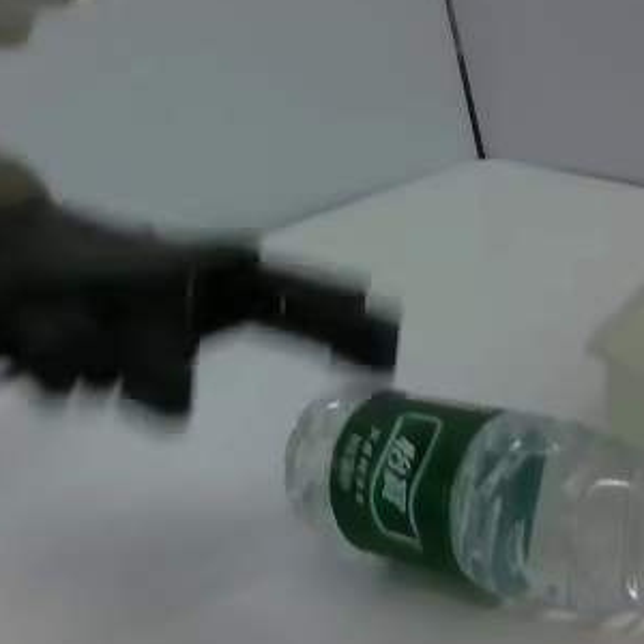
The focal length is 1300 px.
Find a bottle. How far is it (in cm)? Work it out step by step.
Location: (546, 511)
Endpoints: (534, 607), (566, 420)
Span in pixels = √((566 − 534)² + (607 − 420)²) = 190 px
Actual span ≈ 5.9 cm
Depth = focal length × actual span / span in pixels = 1300 × 5.9 / 190 = 40.4 cm
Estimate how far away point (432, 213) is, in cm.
87.9
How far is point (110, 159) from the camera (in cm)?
88.2
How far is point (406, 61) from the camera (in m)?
0.941
